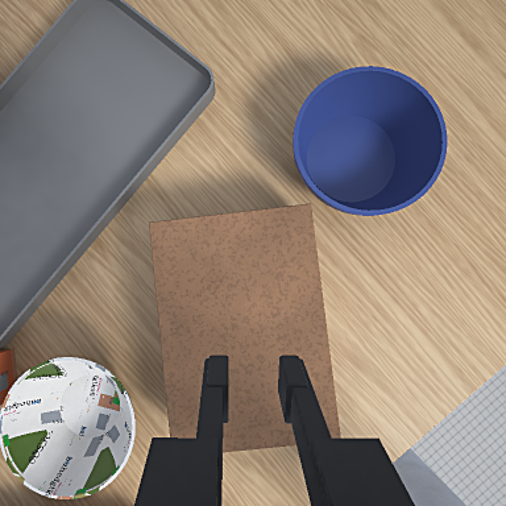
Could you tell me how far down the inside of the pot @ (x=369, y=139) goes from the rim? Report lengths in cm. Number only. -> 5.0
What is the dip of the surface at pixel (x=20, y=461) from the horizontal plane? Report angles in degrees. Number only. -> 68
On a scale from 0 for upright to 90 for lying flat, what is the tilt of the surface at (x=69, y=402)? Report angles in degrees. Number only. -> 90
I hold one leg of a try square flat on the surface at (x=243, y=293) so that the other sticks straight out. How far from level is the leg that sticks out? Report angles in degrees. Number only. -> 90
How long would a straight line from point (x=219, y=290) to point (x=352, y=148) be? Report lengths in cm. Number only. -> 20.2
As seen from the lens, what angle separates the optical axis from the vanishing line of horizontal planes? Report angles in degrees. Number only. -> 86
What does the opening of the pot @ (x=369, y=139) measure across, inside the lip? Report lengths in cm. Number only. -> 12.5
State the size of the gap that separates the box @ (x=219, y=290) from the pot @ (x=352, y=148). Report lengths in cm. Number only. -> 1.0
